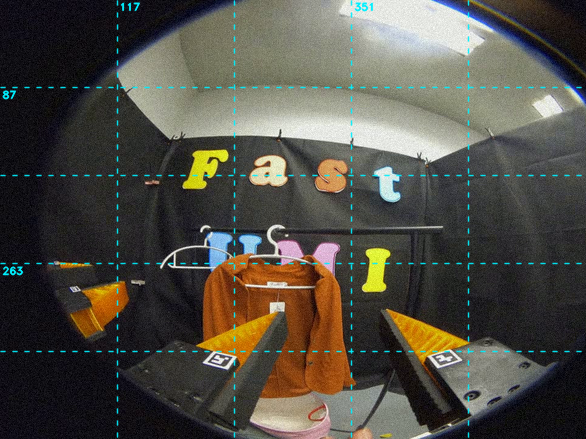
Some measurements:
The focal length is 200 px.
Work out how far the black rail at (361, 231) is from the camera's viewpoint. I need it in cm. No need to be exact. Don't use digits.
thirty-nine centimetres
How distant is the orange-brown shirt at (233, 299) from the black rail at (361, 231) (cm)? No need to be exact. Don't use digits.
thirty-seven centimetres
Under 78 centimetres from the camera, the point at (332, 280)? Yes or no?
yes
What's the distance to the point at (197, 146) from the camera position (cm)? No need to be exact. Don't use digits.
one hundred eleven centimetres
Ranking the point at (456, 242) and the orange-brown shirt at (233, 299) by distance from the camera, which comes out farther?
the point at (456, 242)
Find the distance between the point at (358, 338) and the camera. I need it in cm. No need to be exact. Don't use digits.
eighty-nine centimetres
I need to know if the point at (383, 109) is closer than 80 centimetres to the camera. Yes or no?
no
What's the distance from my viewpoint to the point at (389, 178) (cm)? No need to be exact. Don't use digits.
one hundred thirteen centimetres
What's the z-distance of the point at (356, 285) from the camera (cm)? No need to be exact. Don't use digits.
ninety-six centimetres
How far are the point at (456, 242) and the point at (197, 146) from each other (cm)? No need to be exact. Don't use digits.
one hundred seventy-five centimetres
